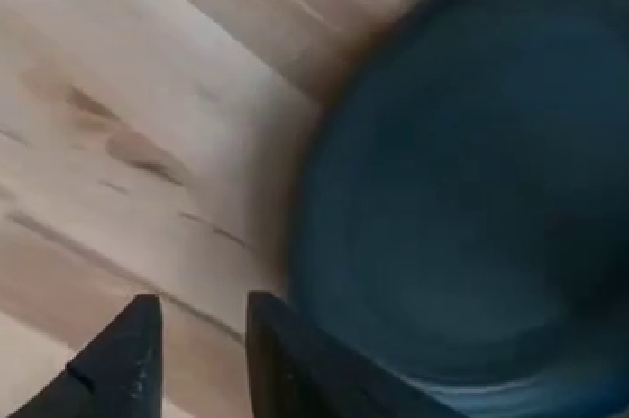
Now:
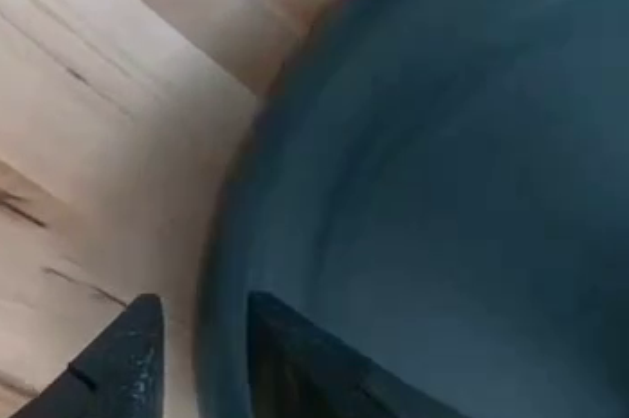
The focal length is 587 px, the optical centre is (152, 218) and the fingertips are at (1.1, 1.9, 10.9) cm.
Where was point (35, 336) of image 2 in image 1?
[176, 259]
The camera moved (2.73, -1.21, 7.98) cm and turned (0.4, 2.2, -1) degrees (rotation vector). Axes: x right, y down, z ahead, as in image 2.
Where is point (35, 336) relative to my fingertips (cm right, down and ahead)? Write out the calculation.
Same point in image 1: (176, 259)
Lens distortion: small
Without the rotation = (176, 259) rotated by (-0.4, -2.2, 1) degrees = (153, 263)
Shift in x = 153 − 35 = 118 px
Pixels from centre = 153 − 152 = 1 px
Depth = (focal length × move right − pixels from centre × move ahead) / shift = (587 × 2.73 − 1 × 7.98) / 118 = (1602.51 − 7.98) / 118 = 1594.53 / 118 = 13.5 cm
Right of the camera = (x − centre x) × depth / focal length = (35 − 152) × 13.5 / 587 = -2.7 cm
Down from the camera = (y − centre y) × depth / focal length = (336 − 218) × 13.5 / 587 = 2.7 cm
From the fingertips = (right, down, depth) − fingertips = (-2.7, 2.7, 13.5) − (1.1, 1.9, 10.9) = (-3.8, 0.8, 2.6) cm
If I closed now, would that point be between the fingertips? no
